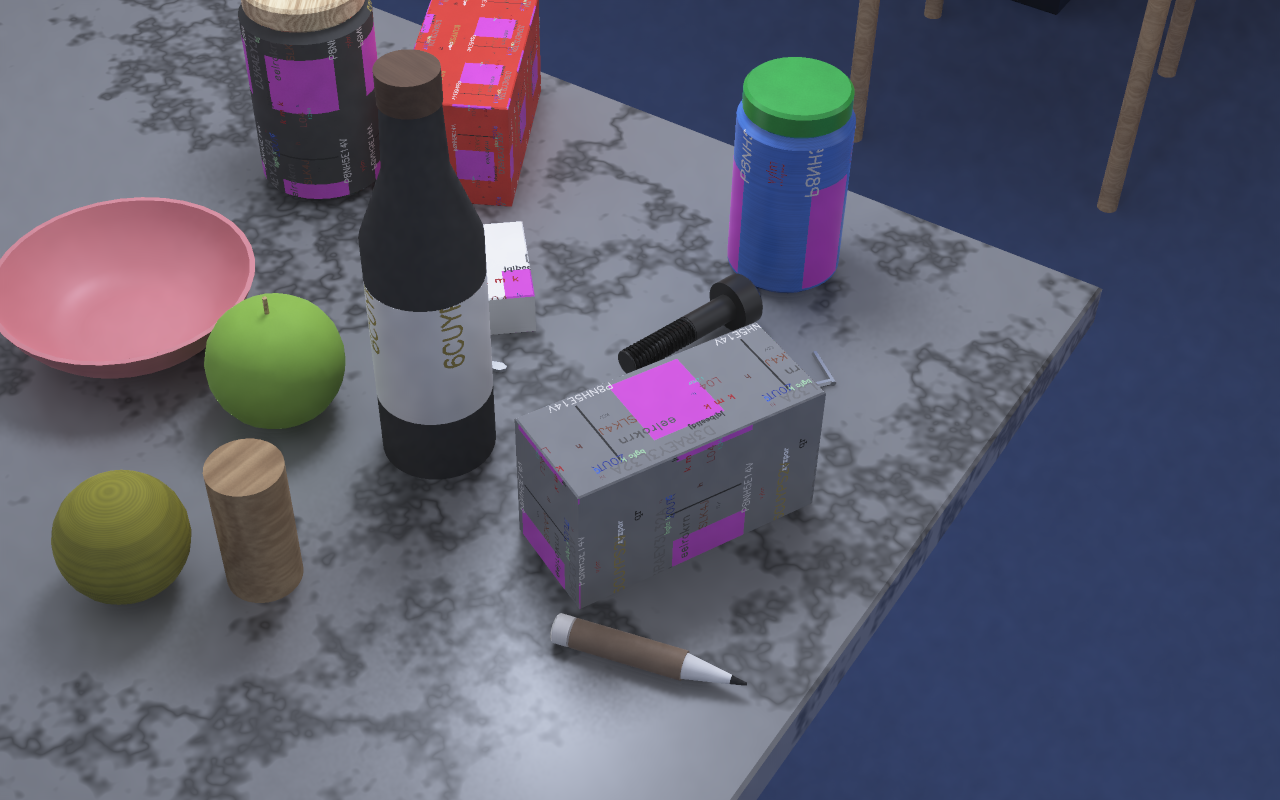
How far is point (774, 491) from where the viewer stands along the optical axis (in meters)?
0.866

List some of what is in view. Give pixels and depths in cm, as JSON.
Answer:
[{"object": "ball", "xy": [121, 537], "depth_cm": 79.4}, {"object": "jar", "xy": [790, 173], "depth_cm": 94.6}]

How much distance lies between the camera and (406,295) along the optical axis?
0.814 metres

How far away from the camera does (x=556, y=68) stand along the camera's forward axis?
2670 mm

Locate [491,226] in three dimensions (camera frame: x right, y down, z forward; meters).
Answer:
(-0.087, -0.101, 1.010)

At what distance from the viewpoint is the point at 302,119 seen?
102.1 cm

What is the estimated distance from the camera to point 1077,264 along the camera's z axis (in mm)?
2346

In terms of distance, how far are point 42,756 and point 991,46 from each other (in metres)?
2.247

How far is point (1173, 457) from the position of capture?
2084 mm

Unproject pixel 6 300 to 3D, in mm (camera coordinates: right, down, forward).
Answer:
(-348, -55, 952)

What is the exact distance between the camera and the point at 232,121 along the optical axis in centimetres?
112.9

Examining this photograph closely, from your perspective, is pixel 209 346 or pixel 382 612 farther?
pixel 209 346

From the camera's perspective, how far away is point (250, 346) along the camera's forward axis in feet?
2.885

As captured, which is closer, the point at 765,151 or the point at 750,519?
the point at 750,519

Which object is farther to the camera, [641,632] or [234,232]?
[234,232]

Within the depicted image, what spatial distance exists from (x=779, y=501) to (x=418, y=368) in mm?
193

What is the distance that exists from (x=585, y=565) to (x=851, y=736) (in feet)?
3.381

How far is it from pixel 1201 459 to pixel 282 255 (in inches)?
54.55
